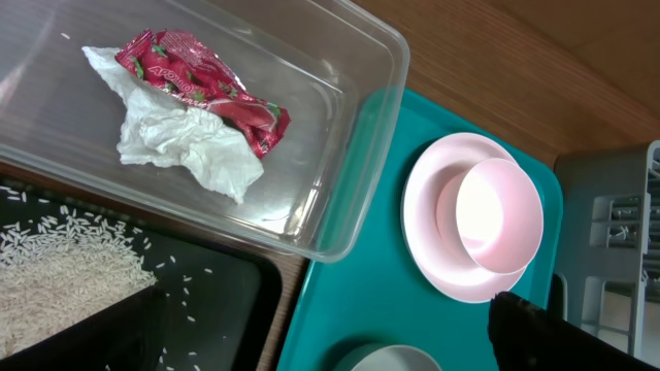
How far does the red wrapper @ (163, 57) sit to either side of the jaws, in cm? Left 12.5 centimetres.
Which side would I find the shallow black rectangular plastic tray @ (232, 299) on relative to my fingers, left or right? Left.
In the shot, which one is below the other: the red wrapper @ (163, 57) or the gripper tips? The gripper tips.
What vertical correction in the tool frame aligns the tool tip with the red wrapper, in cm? Up 5.0 centimetres.
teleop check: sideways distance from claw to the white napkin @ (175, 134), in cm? Left 11.8 centimetres.
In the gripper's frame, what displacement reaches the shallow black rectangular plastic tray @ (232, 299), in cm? Left 8.5 centimetres, then down 14.4 centimetres, then forward 14.7 centimetres.
